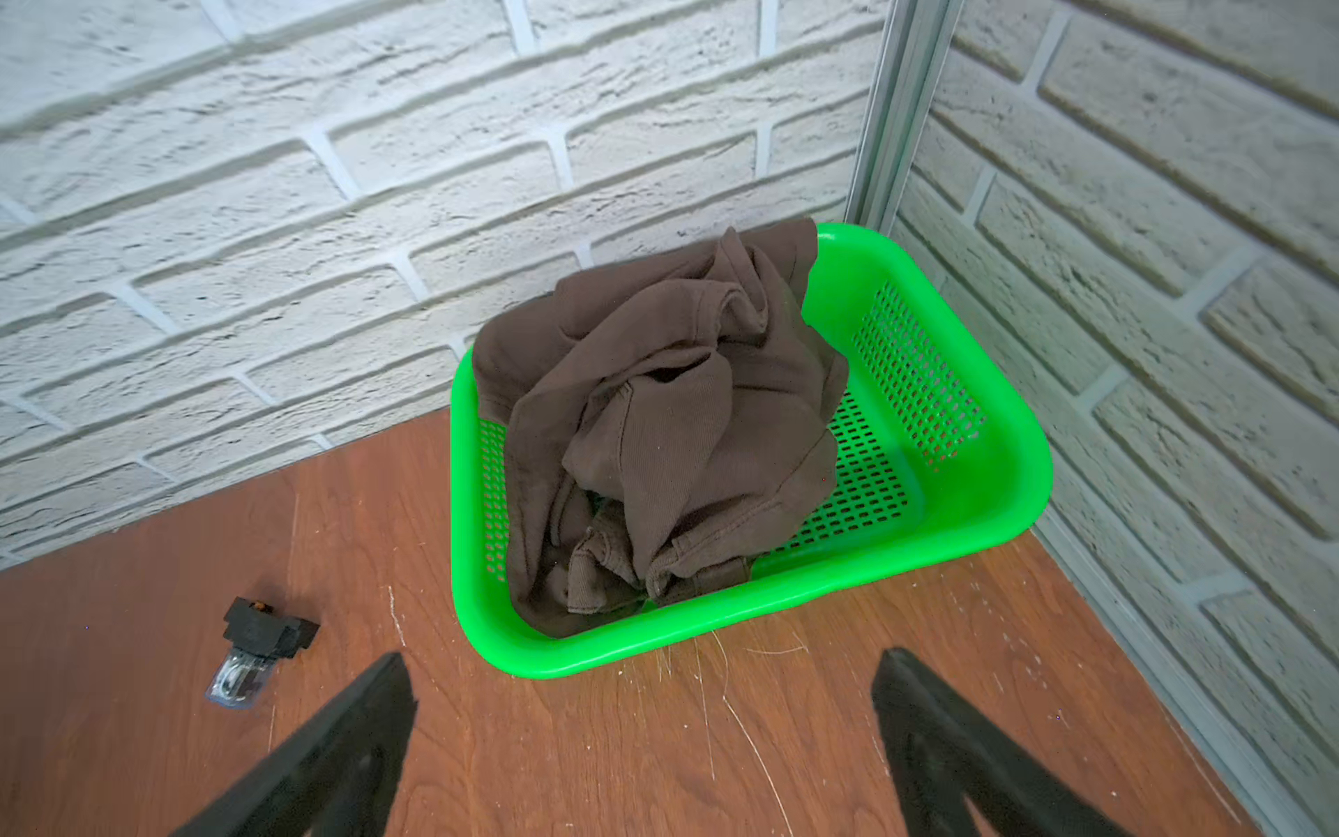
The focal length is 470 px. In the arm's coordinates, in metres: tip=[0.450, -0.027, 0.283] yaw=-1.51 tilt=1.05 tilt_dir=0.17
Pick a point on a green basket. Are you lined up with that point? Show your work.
Green basket: pixel (941, 440)
Going straight down, the gripper lands at: (724, 723)
Error right in the picture: about 0.171 m
Error up in the picture: about 0.165 m
Picture right, in the arm's axes = (cos(yaw), sin(yaw)) = (cos(-1.51), sin(-1.51)) = (0.061, -0.998)
Picture up, in the arm's axes = (-sin(yaw), cos(yaw)) = (0.998, 0.061)
Move = error right * picture right + error up * picture up = 0.171 * (0.061, -0.998) + 0.165 * (0.998, 0.061) = (0.175, -0.161) m
New position = tip + move = (0.450, -0.027) + (0.175, -0.161) = (0.625, -0.188) m
Length of the move = sqrt(0.175^2 + (-0.161)^2) = 0.238 m
Lined up (within 0.02 m)? 0.238 >= 0.02, so no
